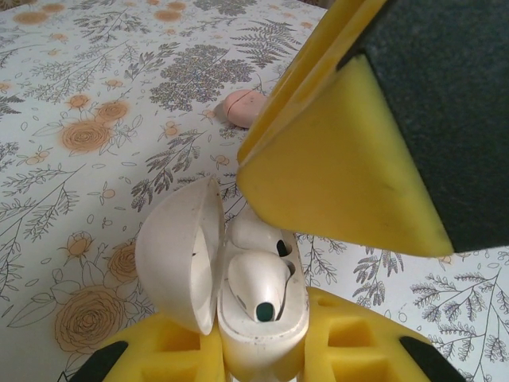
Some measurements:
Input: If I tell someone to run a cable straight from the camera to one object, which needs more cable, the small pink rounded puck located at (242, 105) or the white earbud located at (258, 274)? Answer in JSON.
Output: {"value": "the small pink rounded puck"}
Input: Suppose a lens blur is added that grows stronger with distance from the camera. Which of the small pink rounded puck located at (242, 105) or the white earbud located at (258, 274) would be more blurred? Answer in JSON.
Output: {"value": "the small pink rounded puck"}
